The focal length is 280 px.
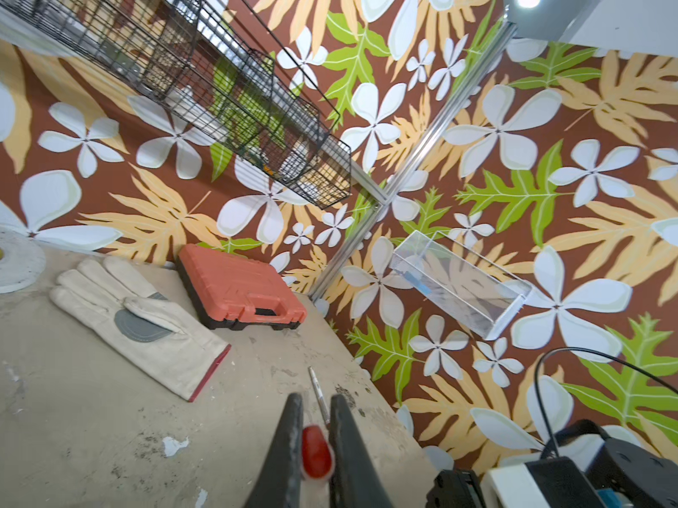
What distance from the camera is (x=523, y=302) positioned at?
67.4 centimetres

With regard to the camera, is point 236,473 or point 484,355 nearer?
point 236,473

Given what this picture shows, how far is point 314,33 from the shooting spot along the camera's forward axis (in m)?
0.505

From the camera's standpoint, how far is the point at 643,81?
0.662 meters

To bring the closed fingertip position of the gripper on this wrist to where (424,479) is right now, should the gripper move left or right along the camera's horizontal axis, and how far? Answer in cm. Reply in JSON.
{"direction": "right", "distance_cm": 17.5}

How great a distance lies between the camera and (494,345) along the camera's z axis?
2.293ft

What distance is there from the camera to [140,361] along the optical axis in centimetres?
34.2

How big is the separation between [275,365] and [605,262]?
2.268 ft

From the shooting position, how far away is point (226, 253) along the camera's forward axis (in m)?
0.634

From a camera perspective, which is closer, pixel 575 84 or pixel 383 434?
pixel 383 434

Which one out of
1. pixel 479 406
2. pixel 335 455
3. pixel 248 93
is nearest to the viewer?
pixel 335 455

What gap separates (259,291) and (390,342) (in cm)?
42.5

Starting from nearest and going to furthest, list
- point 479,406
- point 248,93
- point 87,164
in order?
point 87,164, point 248,93, point 479,406

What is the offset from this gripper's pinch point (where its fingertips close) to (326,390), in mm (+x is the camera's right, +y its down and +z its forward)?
(-20, 213, 494)

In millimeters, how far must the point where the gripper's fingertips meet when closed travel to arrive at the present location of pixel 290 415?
16

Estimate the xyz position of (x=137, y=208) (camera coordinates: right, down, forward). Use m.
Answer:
(-0.364, -0.076, 0.481)

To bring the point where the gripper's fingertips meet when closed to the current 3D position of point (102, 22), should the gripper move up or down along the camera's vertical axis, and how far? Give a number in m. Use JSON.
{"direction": "up", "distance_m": 0.318}

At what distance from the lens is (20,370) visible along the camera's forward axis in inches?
10.16

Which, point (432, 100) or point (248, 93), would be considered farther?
point (432, 100)

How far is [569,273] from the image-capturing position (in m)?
0.654

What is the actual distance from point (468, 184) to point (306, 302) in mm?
562

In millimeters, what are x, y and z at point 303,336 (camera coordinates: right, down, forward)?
(-92, 191, 702)

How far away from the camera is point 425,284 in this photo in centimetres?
69.1

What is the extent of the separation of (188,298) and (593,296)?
2.641 ft

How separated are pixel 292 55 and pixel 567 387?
0.806 meters

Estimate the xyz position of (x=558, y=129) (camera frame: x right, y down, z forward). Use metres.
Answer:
(0.519, -0.278, 0.725)

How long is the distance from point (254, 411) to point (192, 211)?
1.214 ft
